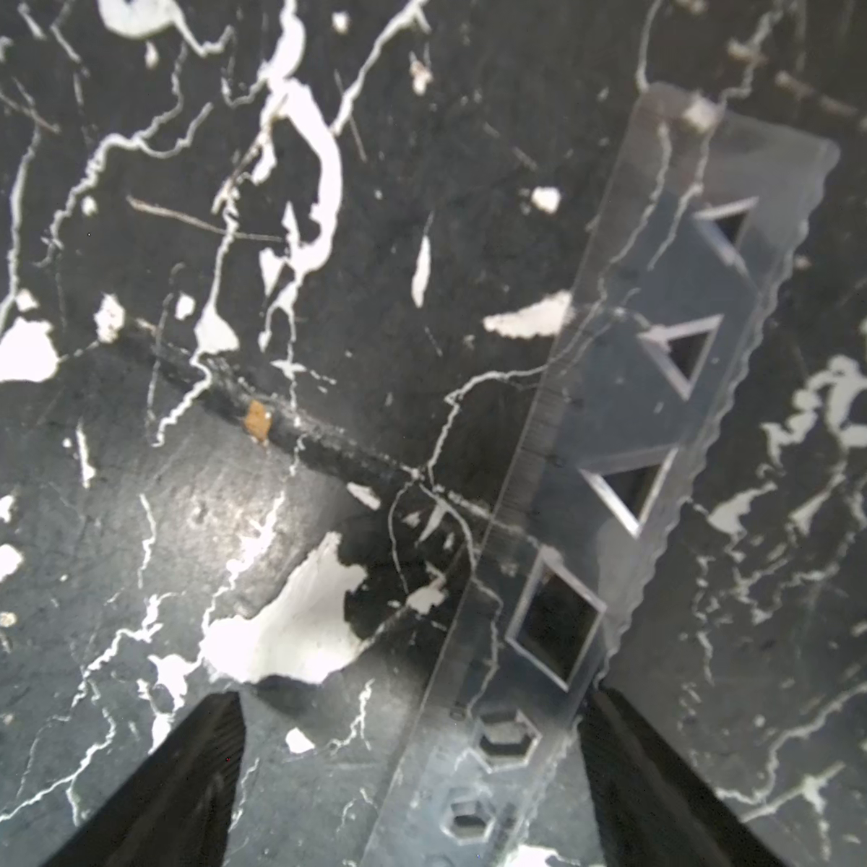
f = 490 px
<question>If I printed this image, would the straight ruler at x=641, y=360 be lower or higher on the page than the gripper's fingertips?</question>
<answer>Higher.</answer>
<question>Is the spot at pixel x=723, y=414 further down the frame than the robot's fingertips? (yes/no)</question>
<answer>No.</answer>
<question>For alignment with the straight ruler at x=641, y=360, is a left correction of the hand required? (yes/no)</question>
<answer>No.</answer>
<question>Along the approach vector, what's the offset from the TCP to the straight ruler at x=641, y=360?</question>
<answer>0.018 metres.</answer>
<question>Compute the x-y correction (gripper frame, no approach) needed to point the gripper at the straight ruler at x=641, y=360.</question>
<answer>Right by 0.039 metres, then up by 0.062 metres.</answer>
